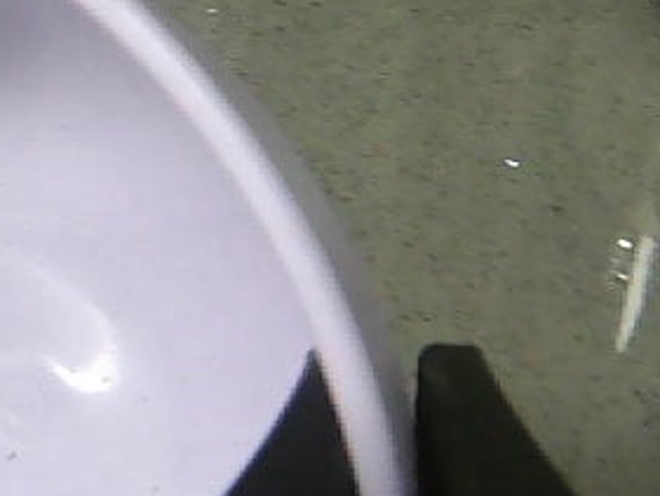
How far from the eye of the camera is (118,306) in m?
0.161

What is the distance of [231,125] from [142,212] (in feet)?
0.177

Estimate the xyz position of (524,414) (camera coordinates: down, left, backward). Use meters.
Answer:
(0.074, -0.086, -0.522)

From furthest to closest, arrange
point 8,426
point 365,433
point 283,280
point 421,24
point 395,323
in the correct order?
point 421,24
point 395,323
point 8,426
point 283,280
point 365,433

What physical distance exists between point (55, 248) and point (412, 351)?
390 millimetres

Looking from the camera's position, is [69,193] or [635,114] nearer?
[69,193]

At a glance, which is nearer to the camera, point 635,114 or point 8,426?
point 8,426

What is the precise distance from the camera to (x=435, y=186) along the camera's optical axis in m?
0.596

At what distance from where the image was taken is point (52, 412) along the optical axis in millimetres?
166

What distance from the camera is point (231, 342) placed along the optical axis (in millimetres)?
150

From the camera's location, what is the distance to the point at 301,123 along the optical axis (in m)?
0.621

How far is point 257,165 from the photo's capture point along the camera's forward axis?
10.0cm

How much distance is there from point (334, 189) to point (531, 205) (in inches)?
3.97

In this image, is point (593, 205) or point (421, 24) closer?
point (593, 205)

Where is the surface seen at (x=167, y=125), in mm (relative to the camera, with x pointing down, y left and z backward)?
(-15, 19, -140)

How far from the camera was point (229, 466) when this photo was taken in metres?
0.155

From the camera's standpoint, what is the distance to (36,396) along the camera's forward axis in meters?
0.166

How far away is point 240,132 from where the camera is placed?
101mm

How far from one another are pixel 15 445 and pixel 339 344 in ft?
0.273

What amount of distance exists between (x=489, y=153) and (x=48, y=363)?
463 millimetres

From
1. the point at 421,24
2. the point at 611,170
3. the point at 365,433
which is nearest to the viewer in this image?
the point at 365,433

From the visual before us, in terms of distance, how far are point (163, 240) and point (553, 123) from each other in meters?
0.492

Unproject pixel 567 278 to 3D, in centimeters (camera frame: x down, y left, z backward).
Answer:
(1.5, -11.4, -56.2)
